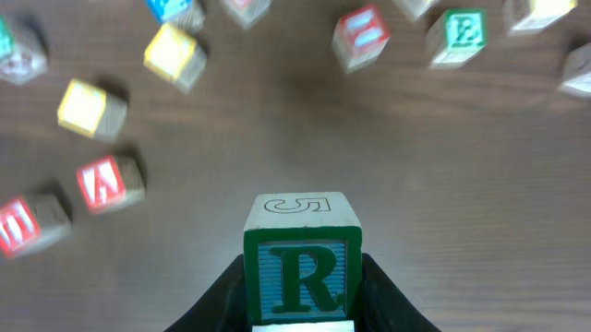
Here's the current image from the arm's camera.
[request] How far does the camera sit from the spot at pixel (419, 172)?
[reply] About 9.8 inches.
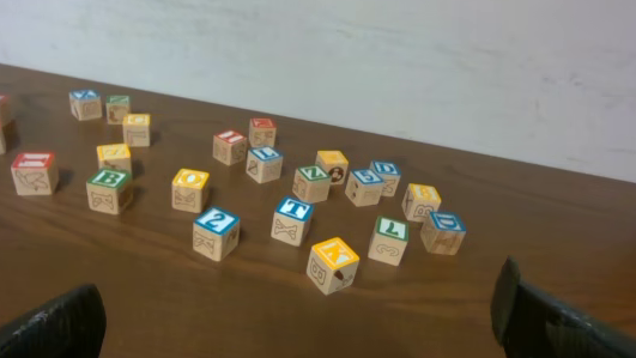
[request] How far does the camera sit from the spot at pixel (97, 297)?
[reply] About 3.5 inches.
